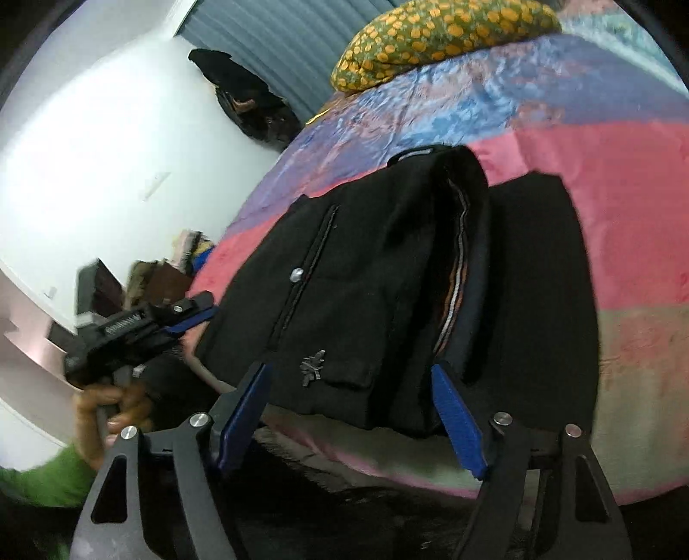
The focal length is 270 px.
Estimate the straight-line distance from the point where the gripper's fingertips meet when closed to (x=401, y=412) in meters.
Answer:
0.035

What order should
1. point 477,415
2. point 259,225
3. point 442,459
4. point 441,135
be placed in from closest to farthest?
point 477,415
point 442,459
point 441,135
point 259,225

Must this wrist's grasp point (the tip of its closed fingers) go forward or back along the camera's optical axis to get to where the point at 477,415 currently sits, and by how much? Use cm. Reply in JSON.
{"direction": "back", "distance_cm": 6.0}

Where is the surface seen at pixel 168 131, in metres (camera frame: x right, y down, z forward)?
(-1.509, -1.384, 1.529)

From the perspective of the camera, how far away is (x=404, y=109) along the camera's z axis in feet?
1.381

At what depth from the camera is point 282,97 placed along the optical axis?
2.026 m

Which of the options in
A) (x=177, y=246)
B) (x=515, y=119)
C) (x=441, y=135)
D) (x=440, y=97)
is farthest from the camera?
(x=177, y=246)

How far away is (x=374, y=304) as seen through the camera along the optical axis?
0.472 feet

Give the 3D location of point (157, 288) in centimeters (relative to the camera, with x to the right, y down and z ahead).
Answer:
(-106.1, -3.9, 121.0)

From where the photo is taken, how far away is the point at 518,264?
126 mm

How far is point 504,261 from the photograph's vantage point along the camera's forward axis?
0.133m

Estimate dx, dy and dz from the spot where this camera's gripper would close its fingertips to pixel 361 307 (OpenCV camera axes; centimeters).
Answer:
(0.7, -3.0, 2.0)

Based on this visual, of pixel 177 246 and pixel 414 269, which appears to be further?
pixel 177 246

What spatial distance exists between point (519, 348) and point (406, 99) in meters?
0.574

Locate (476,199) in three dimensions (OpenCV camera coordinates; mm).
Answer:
(76, -56, 134)

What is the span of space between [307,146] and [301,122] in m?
2.088

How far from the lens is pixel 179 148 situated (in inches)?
64.25

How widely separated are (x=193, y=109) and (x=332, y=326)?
104.16 inches

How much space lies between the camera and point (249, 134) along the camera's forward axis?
2021 mm

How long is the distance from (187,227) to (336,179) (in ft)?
6.129

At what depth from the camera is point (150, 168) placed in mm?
1479

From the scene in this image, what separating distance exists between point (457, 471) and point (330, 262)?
15.4 cm

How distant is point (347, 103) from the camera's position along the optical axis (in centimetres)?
80.3

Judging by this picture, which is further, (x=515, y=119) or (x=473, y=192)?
(x=515, y=119)

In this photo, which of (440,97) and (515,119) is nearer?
(515,119)

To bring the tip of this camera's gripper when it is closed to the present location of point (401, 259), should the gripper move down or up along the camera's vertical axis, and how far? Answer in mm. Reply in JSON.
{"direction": "up", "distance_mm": 56}

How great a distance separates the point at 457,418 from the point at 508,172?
212mm
